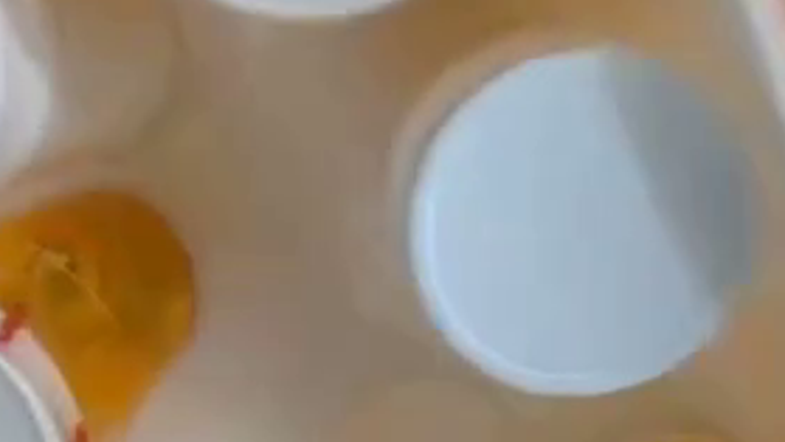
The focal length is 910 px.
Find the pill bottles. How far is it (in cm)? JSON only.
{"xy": [583, 221], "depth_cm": 9.3}
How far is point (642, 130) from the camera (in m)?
0.089
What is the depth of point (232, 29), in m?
0.159
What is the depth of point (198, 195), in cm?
16.9
